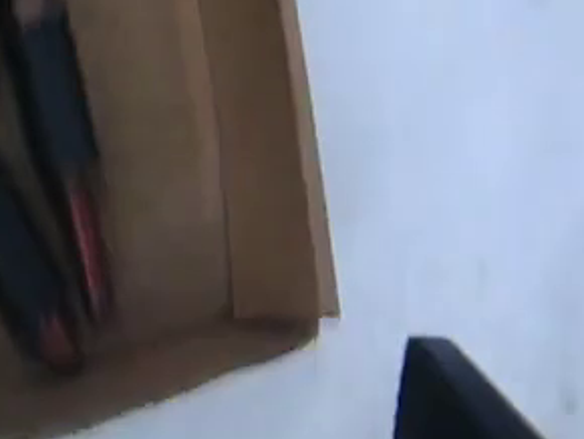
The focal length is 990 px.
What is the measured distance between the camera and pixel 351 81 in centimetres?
25.7

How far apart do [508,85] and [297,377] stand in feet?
0.32

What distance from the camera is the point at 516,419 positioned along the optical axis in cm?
10.5

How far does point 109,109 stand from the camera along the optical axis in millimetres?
224

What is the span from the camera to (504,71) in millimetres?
276

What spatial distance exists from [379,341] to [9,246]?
11.0 cm

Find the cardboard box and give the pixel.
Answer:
(254, 77)

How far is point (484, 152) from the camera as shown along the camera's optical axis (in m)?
0.28

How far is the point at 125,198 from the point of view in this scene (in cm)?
22.7

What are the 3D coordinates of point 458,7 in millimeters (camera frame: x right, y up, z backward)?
(44, 57, -268)

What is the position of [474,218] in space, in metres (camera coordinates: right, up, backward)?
(0.048, 0.001, -0.276)

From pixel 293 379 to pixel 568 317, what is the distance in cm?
8.6

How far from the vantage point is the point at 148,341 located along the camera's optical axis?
23.3 centimetres

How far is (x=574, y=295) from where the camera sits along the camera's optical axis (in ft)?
0.97
